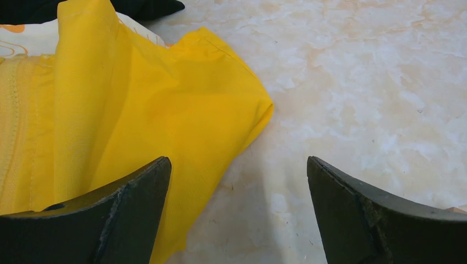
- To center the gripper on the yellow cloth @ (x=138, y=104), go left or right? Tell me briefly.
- Looks like left.
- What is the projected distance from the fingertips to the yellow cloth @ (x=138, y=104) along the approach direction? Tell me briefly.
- Estimated 1.9 inches.
